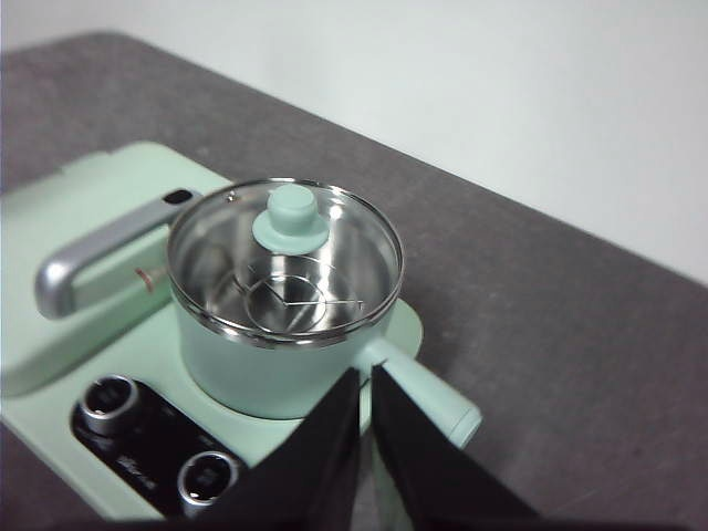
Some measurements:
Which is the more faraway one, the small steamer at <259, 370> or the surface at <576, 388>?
surface at <576, 388>
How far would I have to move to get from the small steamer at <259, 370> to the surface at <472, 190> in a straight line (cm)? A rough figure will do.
48
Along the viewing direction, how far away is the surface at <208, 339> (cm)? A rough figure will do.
30
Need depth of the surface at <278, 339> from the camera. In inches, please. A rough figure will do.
11
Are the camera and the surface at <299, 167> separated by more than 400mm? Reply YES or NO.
YES
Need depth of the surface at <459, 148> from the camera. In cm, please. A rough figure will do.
70
